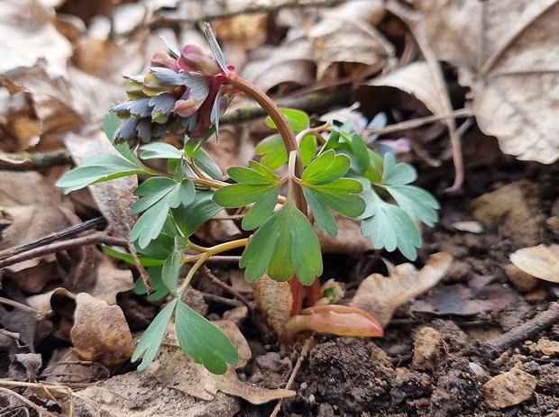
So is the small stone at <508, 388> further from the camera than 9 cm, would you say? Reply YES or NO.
YES
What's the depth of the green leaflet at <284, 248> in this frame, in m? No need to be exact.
Looks like 0.22 m.
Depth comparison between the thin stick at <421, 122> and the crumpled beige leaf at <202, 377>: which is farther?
The thin stick is the farther one.
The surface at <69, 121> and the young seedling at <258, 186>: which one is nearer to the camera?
The young seedling at <258, 186>, I think.
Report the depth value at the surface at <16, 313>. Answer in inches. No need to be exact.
About 10 in.
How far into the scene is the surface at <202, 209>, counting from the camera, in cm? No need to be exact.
24 cm or so.
